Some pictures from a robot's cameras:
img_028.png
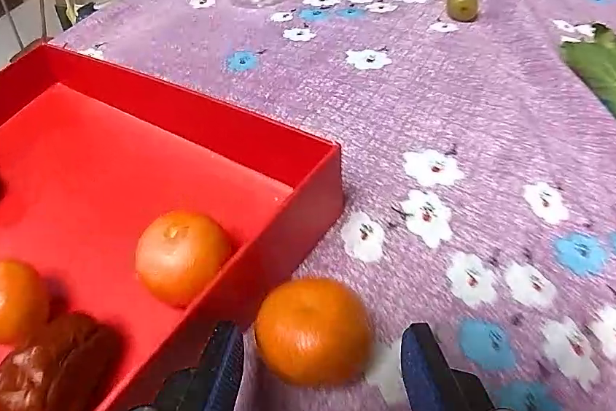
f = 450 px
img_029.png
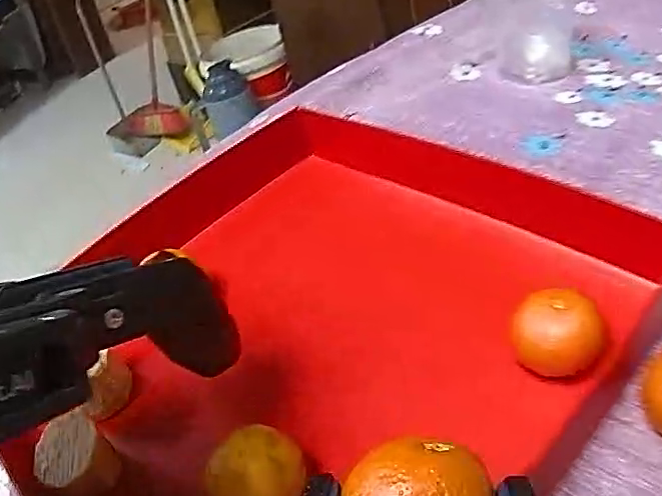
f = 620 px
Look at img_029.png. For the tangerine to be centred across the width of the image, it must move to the left.
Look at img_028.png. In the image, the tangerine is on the left.
